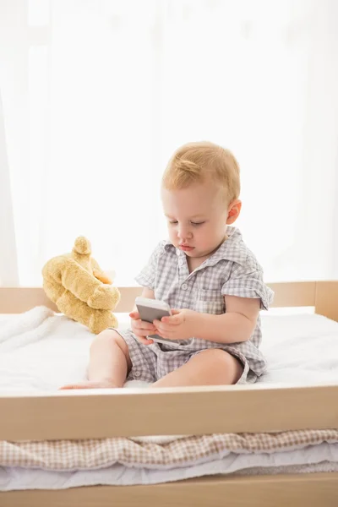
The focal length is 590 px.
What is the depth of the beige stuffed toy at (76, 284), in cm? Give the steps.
Endpoints: (58, 255), (103, 330)
Actual size ≈ 24.2 cm
Size in the image = √((103 - 58)² + (330 - 255)²) = 87 px
Depth = focal length · actual size / size in the image = 590 · 24.2 / 87 = 164.1 cm
